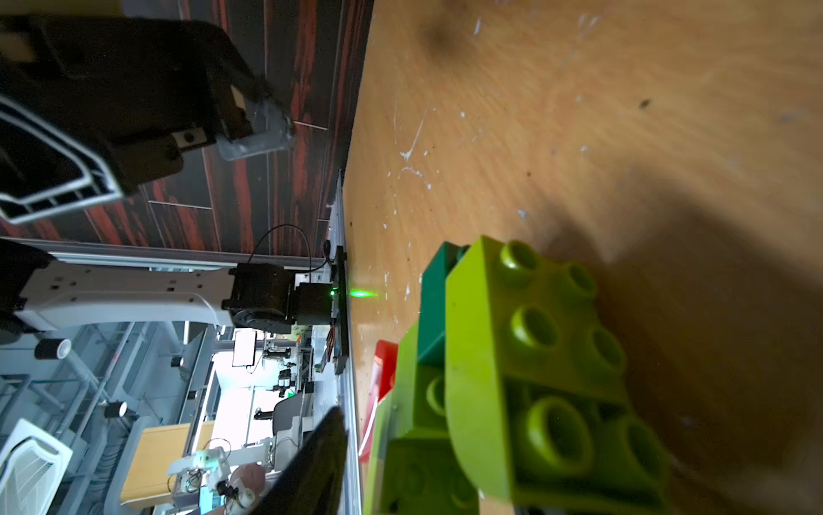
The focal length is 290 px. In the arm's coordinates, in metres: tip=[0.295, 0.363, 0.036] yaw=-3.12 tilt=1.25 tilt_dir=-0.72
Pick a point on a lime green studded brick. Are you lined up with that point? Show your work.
Lime green studded brick: pixel (553, 442)
Going straight down, the gripper lands at: (496, 409)
Gap right in the picture ≈ 0.059 m
Gap up in the picture ≈ 0.012 m (measured in the arm's xy plane; from this camera angle, the point appears below the landing spot)
Picture right, in the arm's axes = (cos(yaw), sin(yaw)) = (cos(-3.12), sin(-3.12)) = (-1.000, -0.022)
Picture up, in the arm's axes = (-sin(yaw), cos(yaw)) = (0.022, -1.000)
Move = gap right × picture right + gap up × picture up = 0.059 × (-1.000, -0.022) + 0.012 × (0.022, -1.000) = (-0.059, -0.013) m
Target = tip + move = (0.295, 0.363) + (-0.059, -0.013) = (0.236, 0.350) m
Length of the move = √((-0.059)² + (-0.013)²) = 0.060 m
Lined up (within 0.02 m)? 0.060 ≥ 0.02, so no
